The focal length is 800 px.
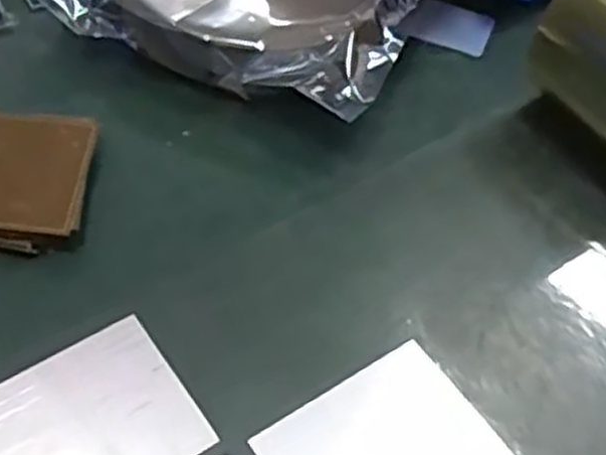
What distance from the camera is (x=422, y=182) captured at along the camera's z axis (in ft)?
1.51

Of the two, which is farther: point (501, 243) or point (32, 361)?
point (501, 243)

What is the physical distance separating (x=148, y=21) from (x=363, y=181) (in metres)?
0.16

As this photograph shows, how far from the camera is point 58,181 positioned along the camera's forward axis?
42.8 cm

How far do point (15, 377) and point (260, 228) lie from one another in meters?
0.15

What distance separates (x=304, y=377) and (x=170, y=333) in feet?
0.23

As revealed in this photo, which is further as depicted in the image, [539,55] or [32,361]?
[539,55]

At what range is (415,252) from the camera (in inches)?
16.93

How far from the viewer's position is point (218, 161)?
1.508 feet

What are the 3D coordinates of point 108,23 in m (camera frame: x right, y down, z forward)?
(-0.119, -0.124, 0.487)

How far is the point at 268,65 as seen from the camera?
1.555ft

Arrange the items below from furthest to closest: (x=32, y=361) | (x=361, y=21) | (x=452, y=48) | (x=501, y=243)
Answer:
(x=452, y=48), (x=361, y=21), (x=501, y=243), (x=32, y=361)

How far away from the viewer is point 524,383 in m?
0.39

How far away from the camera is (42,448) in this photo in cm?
35.1

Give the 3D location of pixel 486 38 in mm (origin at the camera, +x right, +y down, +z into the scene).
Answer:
(124, -128, 549)

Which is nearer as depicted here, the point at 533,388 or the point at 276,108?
the point at 533,388

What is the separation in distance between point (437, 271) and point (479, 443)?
0.09 meters

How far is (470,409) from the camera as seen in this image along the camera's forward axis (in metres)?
0.38

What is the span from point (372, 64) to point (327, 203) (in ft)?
0.31

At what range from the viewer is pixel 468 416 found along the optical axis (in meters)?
0.38

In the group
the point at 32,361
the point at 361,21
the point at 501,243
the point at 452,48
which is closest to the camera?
the point at 32,361

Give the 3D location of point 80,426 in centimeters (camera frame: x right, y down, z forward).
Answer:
(-10.2, 9.1, 35.9)

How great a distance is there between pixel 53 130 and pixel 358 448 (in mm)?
239
